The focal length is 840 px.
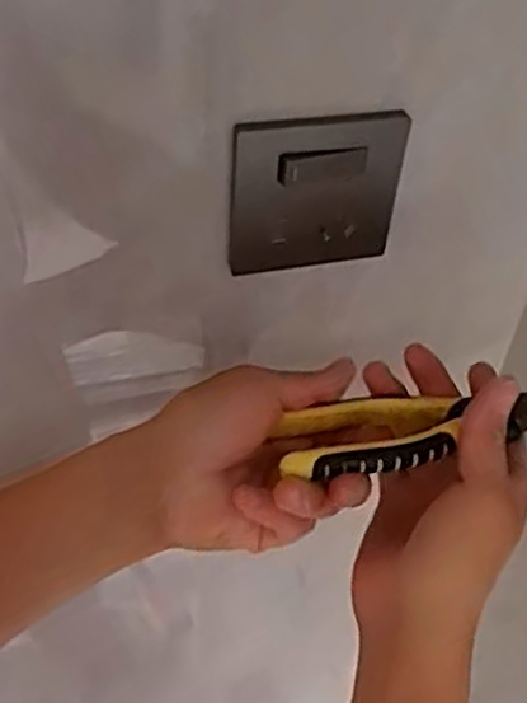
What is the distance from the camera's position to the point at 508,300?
1.676 ft

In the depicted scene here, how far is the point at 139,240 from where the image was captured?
42.0 cm

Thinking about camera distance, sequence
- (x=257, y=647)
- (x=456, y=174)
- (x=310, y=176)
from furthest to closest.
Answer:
1. (x=257, y=647)
2. (x=456, y=174)
3. (x=310, y=176)

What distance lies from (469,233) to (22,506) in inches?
10.94

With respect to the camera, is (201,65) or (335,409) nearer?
(201,65)

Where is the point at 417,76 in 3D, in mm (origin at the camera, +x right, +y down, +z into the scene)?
(74, -132, 401)

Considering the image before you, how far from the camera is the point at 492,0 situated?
1.245 ft

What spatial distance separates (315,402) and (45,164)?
0.186 m

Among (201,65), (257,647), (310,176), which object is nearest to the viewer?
(201,65)

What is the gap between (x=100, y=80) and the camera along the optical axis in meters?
0.357

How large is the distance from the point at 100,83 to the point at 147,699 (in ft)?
4.853

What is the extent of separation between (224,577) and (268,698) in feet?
0.822

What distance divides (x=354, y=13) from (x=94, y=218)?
0.500 feet

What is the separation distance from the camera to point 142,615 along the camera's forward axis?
170.7cm

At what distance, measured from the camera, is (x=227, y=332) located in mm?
469

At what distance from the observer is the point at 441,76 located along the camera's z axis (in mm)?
404

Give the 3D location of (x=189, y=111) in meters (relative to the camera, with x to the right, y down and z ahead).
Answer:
(-0.033, -0.107, 0.376)

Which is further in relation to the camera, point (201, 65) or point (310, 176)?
point (310, 176)

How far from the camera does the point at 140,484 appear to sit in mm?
412

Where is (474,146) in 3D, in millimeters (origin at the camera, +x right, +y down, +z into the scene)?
(111, -108, 437)

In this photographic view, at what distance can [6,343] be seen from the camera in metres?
0.441

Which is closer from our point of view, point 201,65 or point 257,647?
point 201,65

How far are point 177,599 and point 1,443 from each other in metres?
1.327
